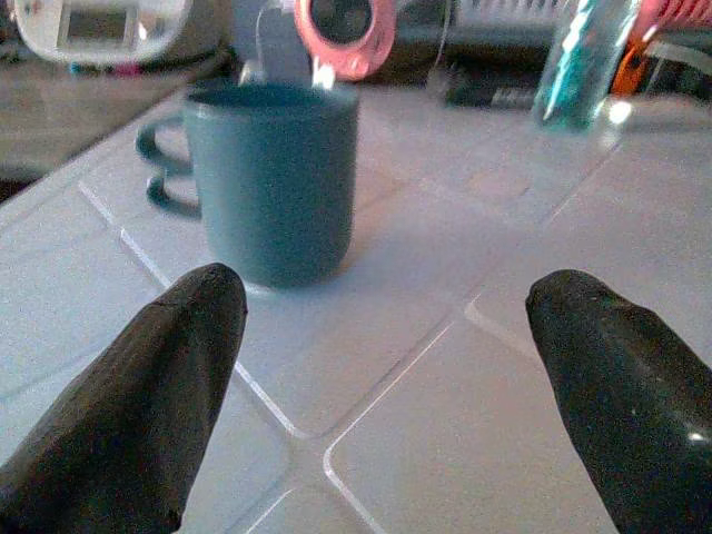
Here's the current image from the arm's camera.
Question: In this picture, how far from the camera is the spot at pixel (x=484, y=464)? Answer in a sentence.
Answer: That's 14.9 centimeters.

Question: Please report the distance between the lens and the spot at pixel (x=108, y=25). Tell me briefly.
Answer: Looks like 68.3 centimeters.

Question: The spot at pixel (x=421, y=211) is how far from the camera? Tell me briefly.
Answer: Approximately 31.2 centimeters.

